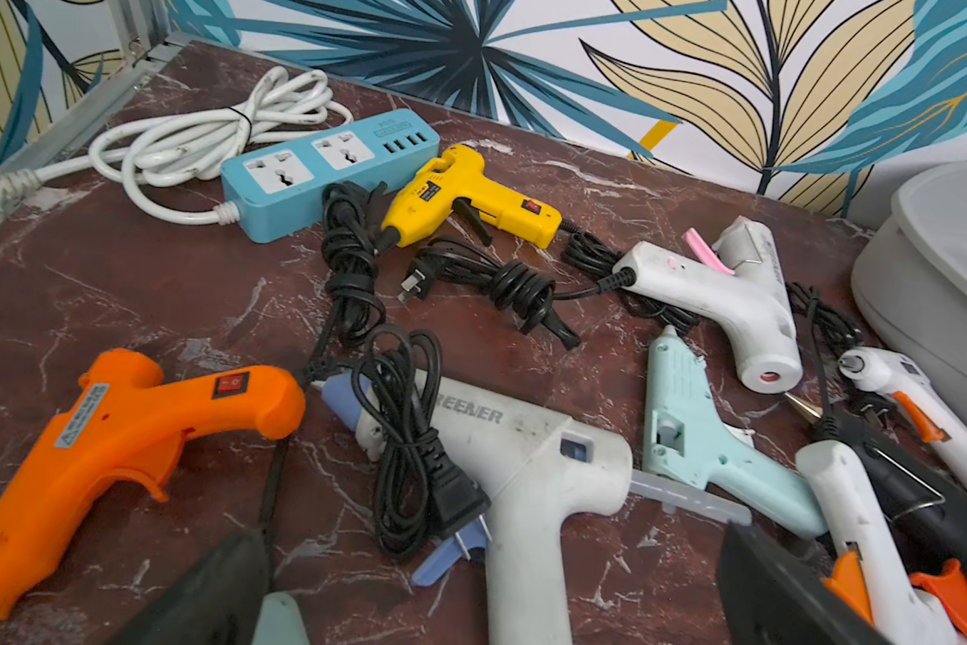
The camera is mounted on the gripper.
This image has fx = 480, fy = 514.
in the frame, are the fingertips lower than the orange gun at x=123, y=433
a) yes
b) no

a

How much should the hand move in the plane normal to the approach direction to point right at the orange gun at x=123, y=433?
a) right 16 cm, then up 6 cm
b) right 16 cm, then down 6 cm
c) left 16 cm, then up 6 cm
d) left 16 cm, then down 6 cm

d

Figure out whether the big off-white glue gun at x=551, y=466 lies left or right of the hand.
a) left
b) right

b

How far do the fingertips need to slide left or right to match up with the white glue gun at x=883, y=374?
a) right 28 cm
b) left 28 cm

a

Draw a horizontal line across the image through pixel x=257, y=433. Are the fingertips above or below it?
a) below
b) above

a

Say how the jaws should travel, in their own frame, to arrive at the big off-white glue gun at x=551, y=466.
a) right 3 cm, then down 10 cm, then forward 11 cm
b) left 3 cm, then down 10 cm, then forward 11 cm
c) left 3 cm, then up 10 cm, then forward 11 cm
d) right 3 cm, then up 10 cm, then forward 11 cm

a

